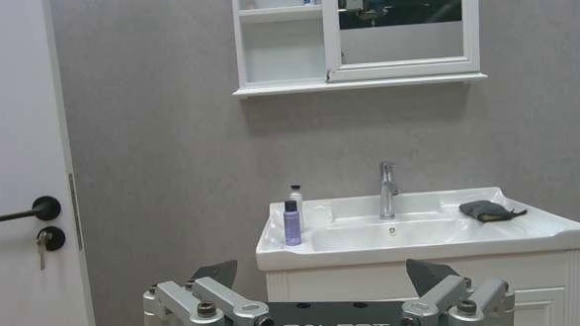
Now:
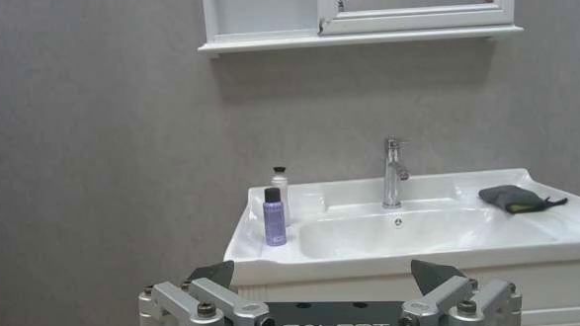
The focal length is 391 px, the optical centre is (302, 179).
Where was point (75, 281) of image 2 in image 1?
[126, 280]
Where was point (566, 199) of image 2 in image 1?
[526, 210]
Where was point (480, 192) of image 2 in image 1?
[460, 206]
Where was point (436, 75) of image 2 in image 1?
[422, 111]
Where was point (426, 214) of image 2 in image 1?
[415, 224]
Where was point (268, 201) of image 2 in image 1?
[287, 210]
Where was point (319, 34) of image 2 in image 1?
[327, 81]
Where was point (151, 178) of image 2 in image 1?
[191, 195]
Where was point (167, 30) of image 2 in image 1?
[207, 77]
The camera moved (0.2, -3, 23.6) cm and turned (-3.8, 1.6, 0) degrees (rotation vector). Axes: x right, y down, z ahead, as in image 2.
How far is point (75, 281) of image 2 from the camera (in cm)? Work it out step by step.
Same point in image 1: (126, 280)
Lens distortion: small
With the camera's turn undone = (126, 280) rotated by (3.8, -1.6, 0) degrees = (115, 254)
Shift in x = 115 − 75 = 40 px
Pixels from centre = 115 − 302 = -187 px
Depth = (focal length × move right − pixels from centre × move ahead) ÷ shift = (391 × 0.2 − (-187) × 23.6) ÷ 40 = (78.2 − (-4413.2)) ÷ 40 = 4491.4 ÷ 40 = 112.3 cm
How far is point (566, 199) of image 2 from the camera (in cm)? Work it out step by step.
Same point in image 1: (526, 210)
Lens distortion: small
With the camera's turn undone = (526, 210) rotated by (3.8, -1.6, 0) degrees = (511, 184)
Shift in x = 511 − 566 = -55 px
Pixels from centre = 511 − 302 = 209 px
Depth = (focal length × move right − pixels from centre × move ahead) ÷ shift = (391 × 0.2 − 209 × 23.6) ÷ (-55) = (78.2 − 4932.4) ÷ (-55) = -4854.2 ÷ (-55) = 88.3 cm
